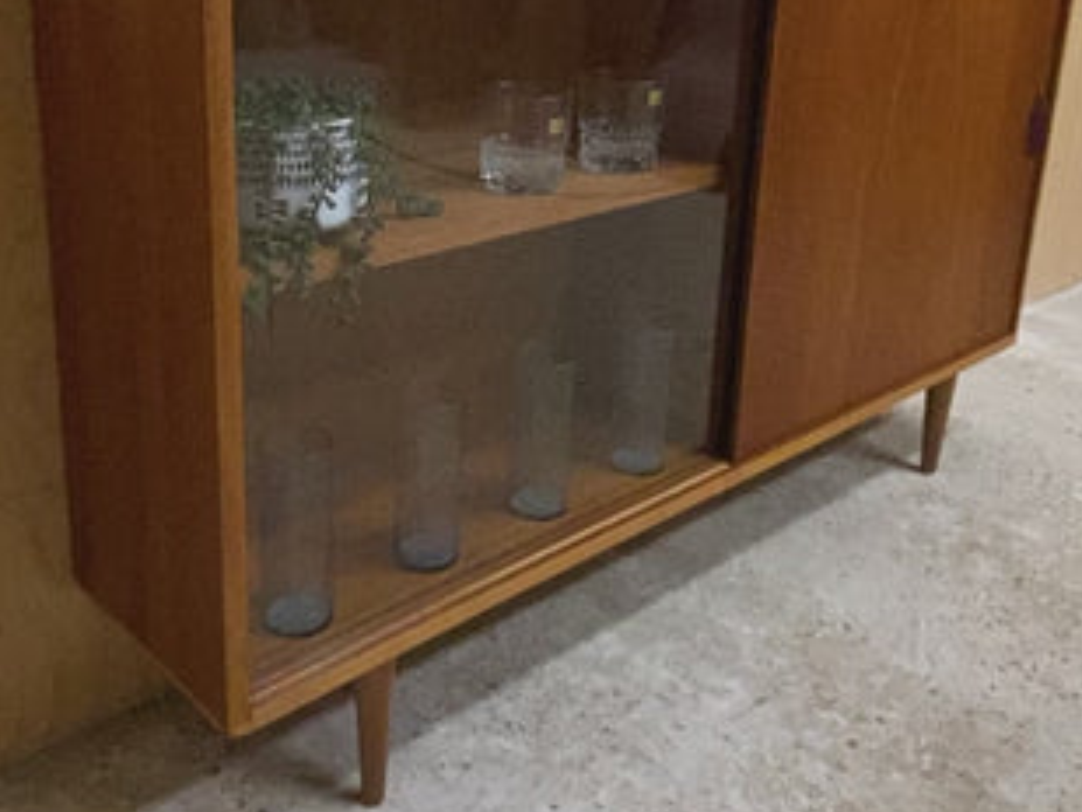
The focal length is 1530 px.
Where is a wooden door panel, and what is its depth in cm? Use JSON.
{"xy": [898, 138], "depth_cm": 152.1}
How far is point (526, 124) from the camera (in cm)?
135.8
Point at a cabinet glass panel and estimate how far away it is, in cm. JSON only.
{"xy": [477, 225], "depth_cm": 127.3}
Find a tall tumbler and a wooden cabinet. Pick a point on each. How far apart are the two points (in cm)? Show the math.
Tall tumbler: pixel (295, 533), depth ≈ 118.5 cm
Wooden cabinet: pixel (495, 215), depth ≈ 128.9 cm
Difference across the image ≈ 29.5 cm
Depth difference = 128.9 - 118.5 = 10.4 cm
Total distance = √(difference across the image² + depth difference²) = √(29.5² + 10.4²) = 31.3 cm
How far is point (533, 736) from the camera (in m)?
1.335
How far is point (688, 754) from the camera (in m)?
1.316
